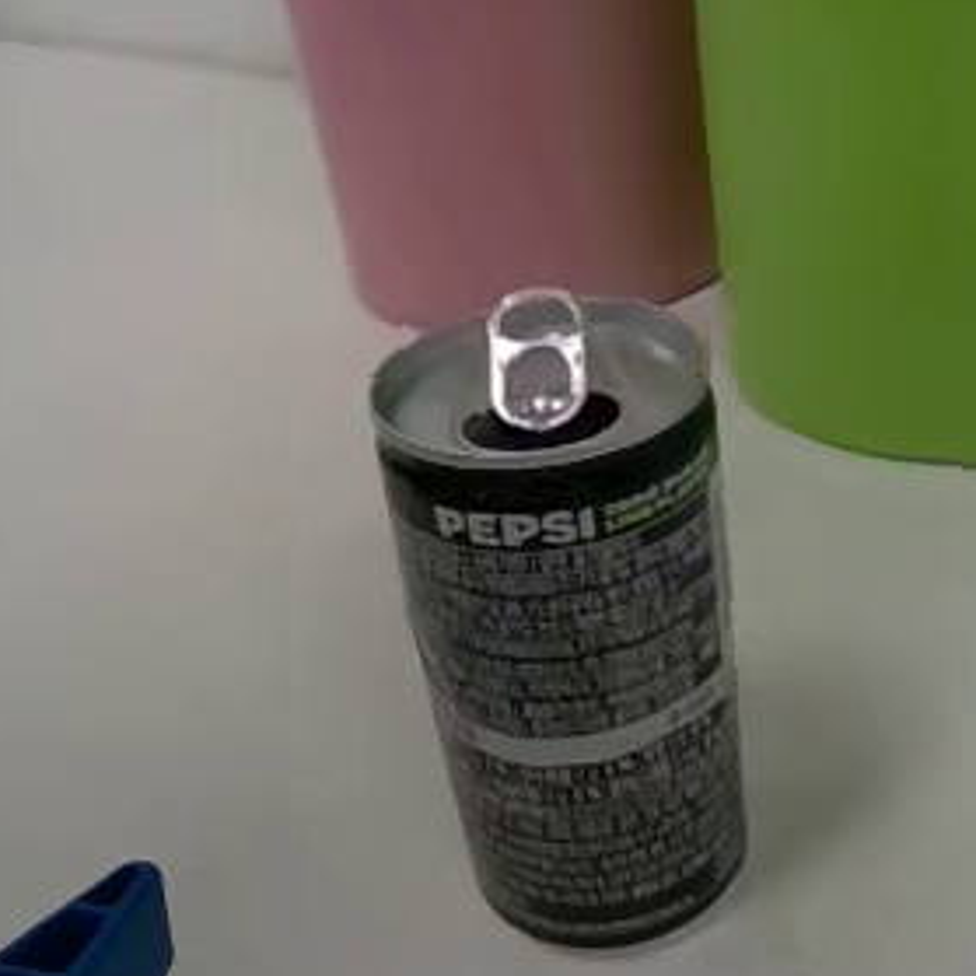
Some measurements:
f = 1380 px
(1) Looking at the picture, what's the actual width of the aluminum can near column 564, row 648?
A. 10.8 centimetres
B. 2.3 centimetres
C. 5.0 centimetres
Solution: C. 5.0 centimetres
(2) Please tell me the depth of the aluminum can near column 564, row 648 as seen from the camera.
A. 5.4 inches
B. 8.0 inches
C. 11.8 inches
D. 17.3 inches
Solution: B. 8.0 inches
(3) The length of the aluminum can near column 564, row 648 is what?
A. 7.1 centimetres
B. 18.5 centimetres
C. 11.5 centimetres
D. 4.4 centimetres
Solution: C. 11.5 centimetres
